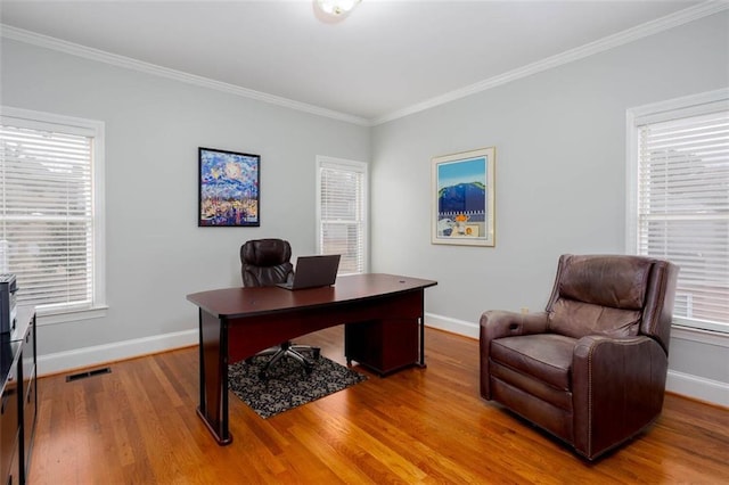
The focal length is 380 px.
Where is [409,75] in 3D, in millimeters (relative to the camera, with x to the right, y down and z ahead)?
(437, -1621, 3672)

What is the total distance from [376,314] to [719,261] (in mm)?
2361

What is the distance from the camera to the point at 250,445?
209 centimetres

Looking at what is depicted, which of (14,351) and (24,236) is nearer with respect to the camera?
(14,351)

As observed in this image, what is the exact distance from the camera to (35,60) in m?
2.94

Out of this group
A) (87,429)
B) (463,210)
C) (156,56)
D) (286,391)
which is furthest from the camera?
(463,210)

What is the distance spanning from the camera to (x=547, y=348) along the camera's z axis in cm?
222

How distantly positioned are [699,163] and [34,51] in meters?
4.96

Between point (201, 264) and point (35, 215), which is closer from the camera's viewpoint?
point (35, 215)

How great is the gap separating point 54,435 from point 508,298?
142 inches

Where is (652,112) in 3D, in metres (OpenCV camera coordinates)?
(2.12, -0.96, 2.79)

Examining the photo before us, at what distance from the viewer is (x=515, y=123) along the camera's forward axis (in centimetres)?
365

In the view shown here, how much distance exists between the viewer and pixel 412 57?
3.28 meters

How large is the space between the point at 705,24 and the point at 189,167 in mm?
4258

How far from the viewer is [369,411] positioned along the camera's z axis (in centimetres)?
247

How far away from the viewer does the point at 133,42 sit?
3012 mm

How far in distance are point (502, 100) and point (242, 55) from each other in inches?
97.4

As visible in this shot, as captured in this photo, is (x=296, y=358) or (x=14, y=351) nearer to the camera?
(x=14, y=351)

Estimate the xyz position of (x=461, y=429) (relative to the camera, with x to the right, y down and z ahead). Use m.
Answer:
(0.58, 1.12, 2.25)

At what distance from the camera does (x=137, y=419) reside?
2354 millimetres

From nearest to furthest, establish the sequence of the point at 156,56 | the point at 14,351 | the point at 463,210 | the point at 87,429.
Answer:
the point at 14,351 → the point at 87,429 → the point at 156,56 → the point at 463,210

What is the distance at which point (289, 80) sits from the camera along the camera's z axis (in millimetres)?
3781

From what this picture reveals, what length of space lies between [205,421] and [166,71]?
308 centimetres
